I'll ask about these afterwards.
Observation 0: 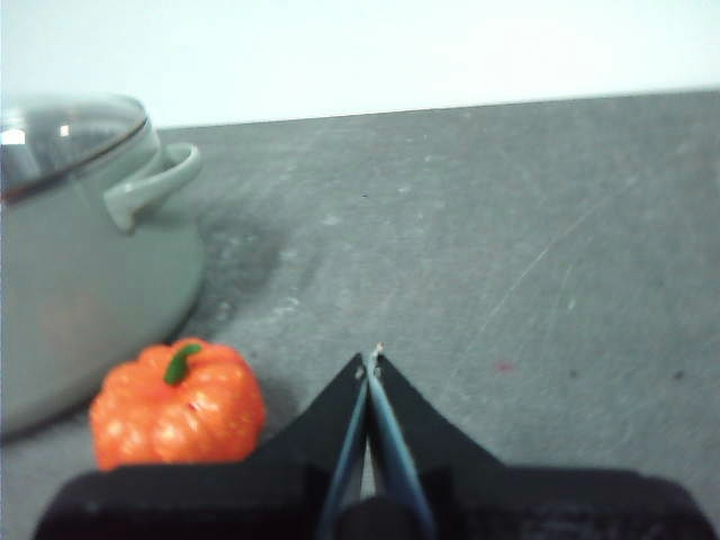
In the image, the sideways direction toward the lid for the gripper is left.
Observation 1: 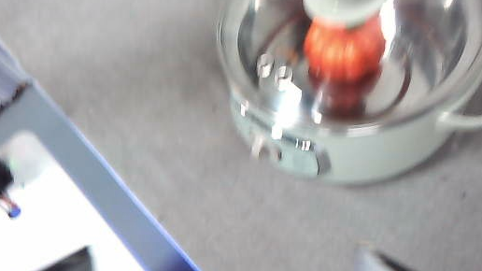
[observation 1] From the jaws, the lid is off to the right as seen in the photo.
